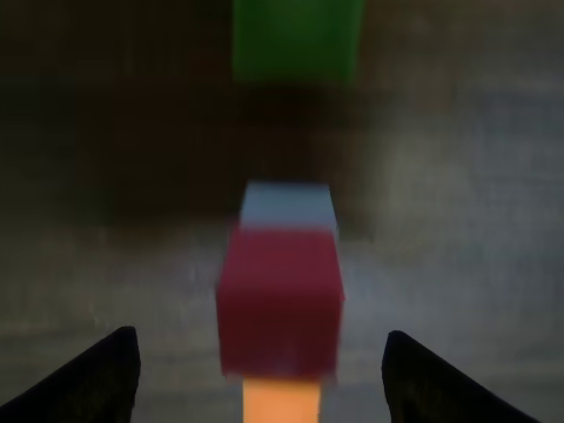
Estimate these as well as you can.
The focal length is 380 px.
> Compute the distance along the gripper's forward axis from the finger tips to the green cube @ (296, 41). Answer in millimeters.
18 mm or so.
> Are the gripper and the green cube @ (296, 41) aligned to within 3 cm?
no
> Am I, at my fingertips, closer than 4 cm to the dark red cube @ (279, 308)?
yes
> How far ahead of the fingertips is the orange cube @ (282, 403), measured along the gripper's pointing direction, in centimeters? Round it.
1 cm.
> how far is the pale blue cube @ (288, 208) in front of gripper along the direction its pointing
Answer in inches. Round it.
1 in.
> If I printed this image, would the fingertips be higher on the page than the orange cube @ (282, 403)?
Yes.
